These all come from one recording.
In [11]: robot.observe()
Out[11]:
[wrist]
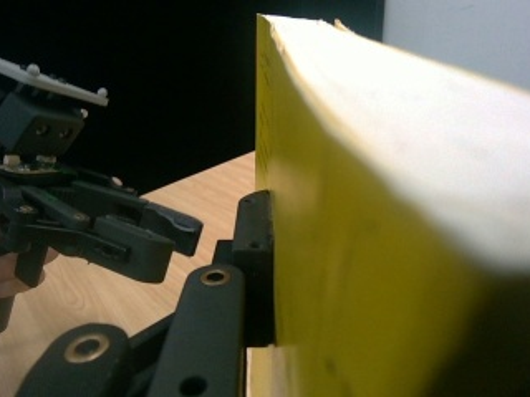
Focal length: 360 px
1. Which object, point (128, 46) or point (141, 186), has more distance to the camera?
Point (141, 186).
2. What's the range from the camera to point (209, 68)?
1.44 m.
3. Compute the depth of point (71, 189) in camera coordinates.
0.22 m.
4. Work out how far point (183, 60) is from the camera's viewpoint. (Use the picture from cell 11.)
1.34 m.
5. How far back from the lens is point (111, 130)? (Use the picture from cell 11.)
1.23 m.
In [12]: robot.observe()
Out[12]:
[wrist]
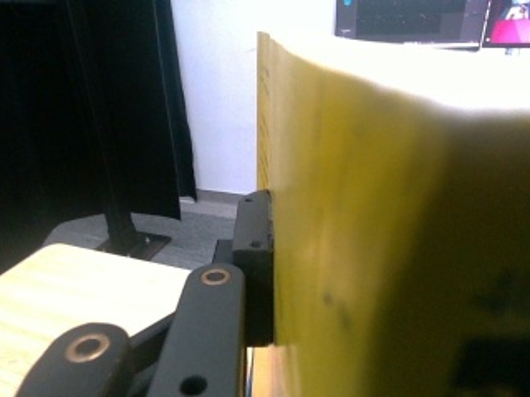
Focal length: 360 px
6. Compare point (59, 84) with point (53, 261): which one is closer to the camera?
Point (53, 261).
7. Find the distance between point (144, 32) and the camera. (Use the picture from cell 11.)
1.21 m.
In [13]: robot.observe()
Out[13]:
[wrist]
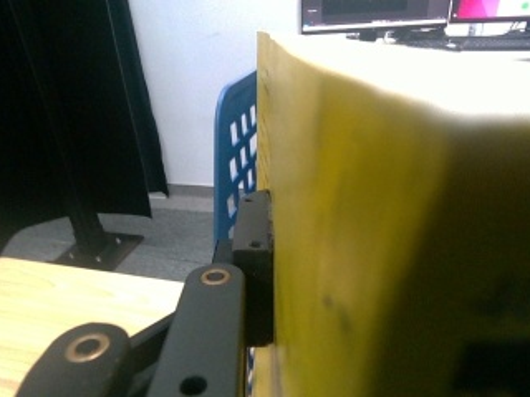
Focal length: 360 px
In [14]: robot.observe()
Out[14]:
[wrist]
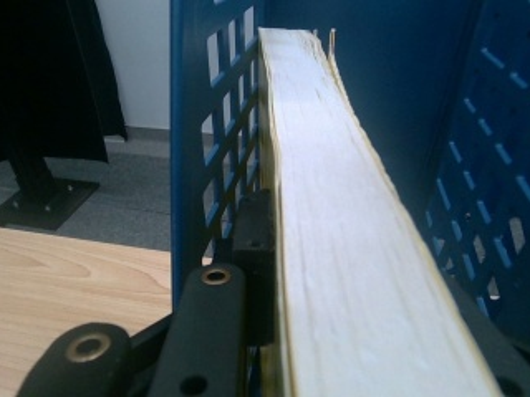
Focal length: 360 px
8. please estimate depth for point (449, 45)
0.14 m.
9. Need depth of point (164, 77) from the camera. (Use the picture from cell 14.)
1.68 m.
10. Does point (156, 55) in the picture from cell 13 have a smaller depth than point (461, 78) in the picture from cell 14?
No.
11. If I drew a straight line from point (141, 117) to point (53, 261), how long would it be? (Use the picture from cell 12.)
1.01 m.
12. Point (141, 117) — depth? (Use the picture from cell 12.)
1.47 m.
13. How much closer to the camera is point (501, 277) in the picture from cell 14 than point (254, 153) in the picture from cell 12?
1.84 m.
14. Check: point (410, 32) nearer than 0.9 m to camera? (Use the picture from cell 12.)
No.
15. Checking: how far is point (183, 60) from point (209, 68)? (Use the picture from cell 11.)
0.13 m.
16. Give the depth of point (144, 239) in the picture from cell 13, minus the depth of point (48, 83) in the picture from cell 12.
0.37 m.
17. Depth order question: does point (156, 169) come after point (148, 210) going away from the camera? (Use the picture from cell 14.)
Yes.
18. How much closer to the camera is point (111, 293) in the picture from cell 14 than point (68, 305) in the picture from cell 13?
0.13 m.
